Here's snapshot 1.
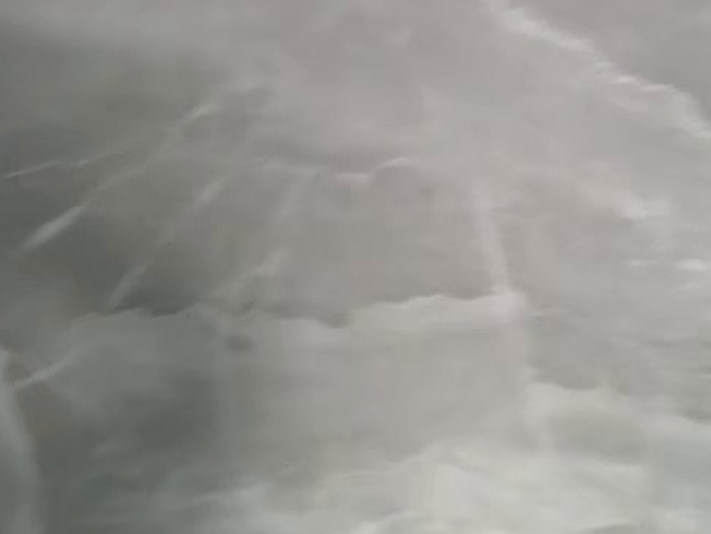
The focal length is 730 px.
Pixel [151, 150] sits 4.9 inches from the camera.
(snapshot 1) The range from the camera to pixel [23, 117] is 4.5 inches.
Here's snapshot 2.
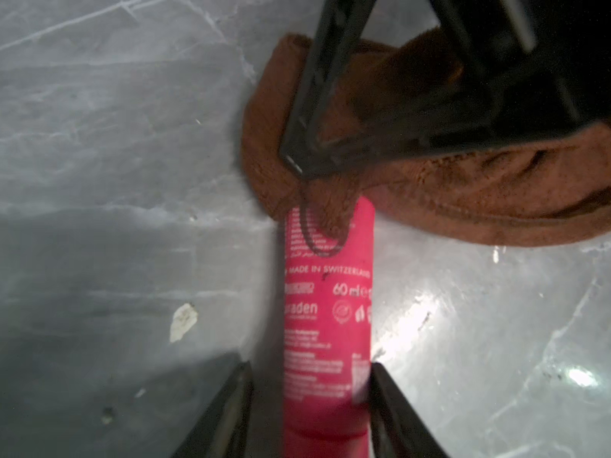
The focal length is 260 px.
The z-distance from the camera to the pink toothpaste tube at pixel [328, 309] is 3.4 inches.
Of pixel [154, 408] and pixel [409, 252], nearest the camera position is pixel [154, 408].
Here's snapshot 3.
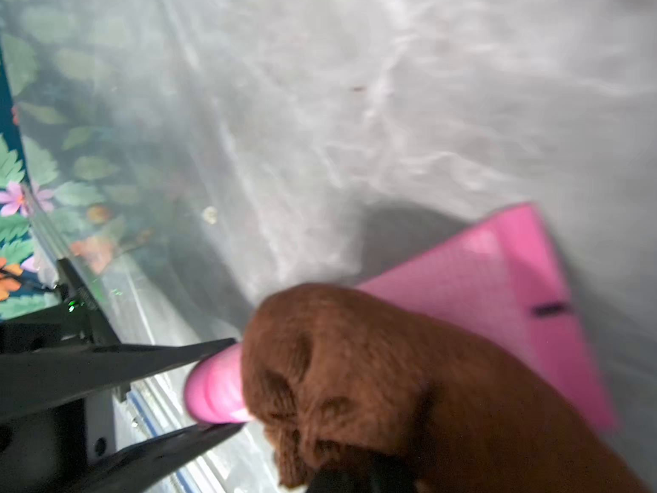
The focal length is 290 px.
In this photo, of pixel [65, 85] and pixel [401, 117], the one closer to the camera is pixel [401, 117].
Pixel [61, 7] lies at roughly 8.9 inches from the camera.
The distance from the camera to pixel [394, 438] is 2.7 inches.
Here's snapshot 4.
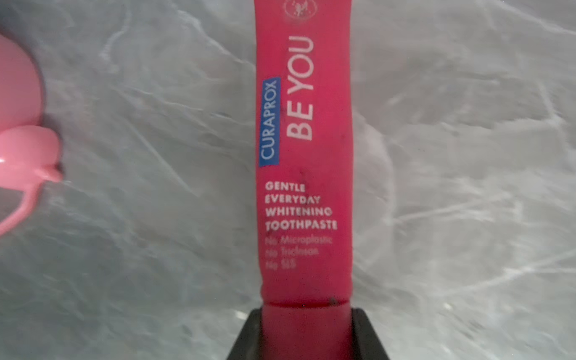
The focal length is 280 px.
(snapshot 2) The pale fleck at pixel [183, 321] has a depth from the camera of 3.9 inches.
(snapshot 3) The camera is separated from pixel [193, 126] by 5.6 inches.
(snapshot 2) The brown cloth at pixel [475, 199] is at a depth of 4.5 inches.
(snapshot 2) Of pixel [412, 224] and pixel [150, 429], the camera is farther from pixel [412, 224].
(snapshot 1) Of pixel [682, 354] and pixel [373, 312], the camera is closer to pixel [373, 312].
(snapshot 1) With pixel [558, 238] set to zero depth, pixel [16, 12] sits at -1.7 inches.
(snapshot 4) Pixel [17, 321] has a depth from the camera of 7.0 inches.
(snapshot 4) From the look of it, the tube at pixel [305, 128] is 3.5 inches from the camera.
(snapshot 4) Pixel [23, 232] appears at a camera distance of 7.2 inches.
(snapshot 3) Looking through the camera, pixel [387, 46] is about 2.9 inches away.
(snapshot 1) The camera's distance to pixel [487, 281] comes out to 5.9 inches.
